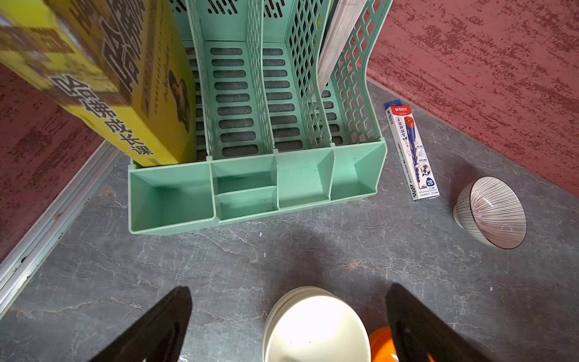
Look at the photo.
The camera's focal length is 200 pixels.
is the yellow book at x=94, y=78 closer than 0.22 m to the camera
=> yep
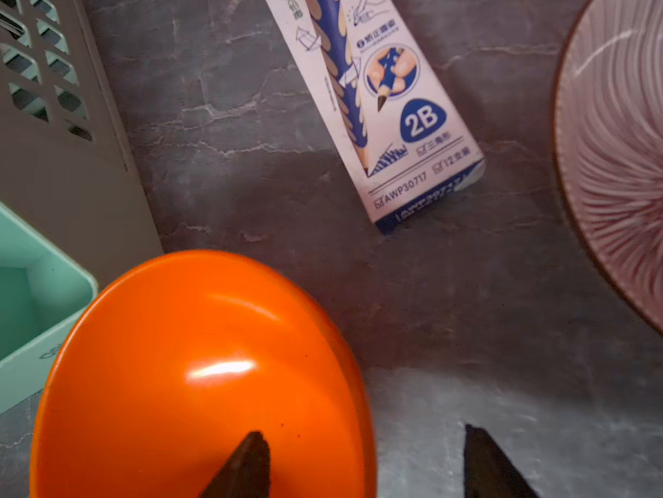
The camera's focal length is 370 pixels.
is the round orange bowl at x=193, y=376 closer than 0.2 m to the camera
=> yep
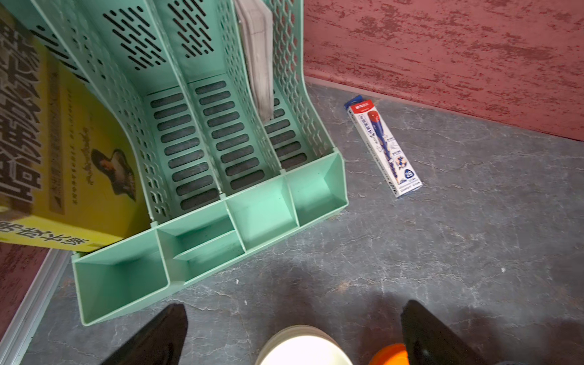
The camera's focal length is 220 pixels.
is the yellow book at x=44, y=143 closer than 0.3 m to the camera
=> yep
